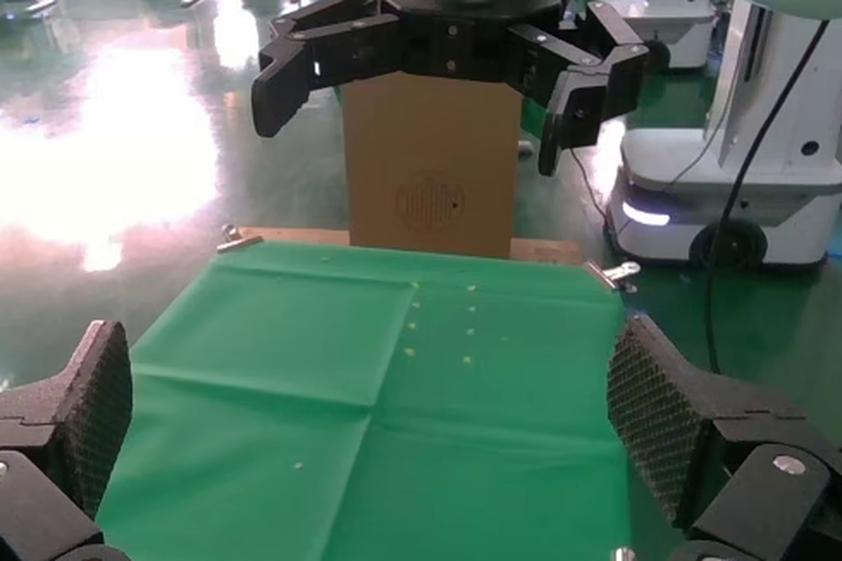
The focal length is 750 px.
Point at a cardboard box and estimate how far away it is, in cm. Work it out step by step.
Pixel: (427, 126)
Endpoints: (346, 157), (515, 170)
Span in the image = √((515 - 346)² + (170 - 157)²) = 169 px
Physical span ≈ 39.8 cm
Depth = focal length · physical span / span in the image = 750 · 39.8 / 169 = 176.6 cm
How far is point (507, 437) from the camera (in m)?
0.808
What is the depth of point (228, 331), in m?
0.967
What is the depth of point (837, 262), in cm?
226.4
